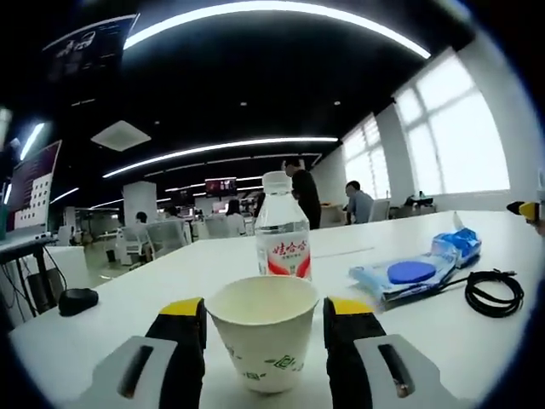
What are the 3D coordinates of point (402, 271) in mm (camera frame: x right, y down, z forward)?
(226, 94, 236)

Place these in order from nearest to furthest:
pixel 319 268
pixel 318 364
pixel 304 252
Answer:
pixel 318 364 < pixel 304 252 < pixel 319 268

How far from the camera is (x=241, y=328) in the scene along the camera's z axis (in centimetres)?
7.9

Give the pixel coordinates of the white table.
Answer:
(128, 315)

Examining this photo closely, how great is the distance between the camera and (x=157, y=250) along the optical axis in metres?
1.67

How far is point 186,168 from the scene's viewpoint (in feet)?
17.29

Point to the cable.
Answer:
[494, 294]

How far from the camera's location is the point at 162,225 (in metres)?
1.62

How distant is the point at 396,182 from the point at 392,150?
0.63 m

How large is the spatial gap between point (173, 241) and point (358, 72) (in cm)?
386.0

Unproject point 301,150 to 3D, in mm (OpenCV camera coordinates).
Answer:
(1022, -2074, 5381)

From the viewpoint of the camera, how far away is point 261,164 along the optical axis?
5.52 metres

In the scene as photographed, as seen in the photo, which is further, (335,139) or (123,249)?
(335,139)

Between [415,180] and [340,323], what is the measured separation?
3278 millimetres

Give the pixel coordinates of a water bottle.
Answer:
(283, 243)

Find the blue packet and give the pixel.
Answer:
(456,247)

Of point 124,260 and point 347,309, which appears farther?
point 124,260

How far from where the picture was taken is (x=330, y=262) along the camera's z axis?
0.42 metres

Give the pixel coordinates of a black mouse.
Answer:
[77, 300]

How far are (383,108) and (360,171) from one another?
173.6 cm

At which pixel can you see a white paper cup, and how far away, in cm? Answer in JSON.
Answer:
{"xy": [264, 341], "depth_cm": 7.8}

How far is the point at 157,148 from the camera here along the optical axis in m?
4.01

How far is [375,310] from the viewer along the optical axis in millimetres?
183
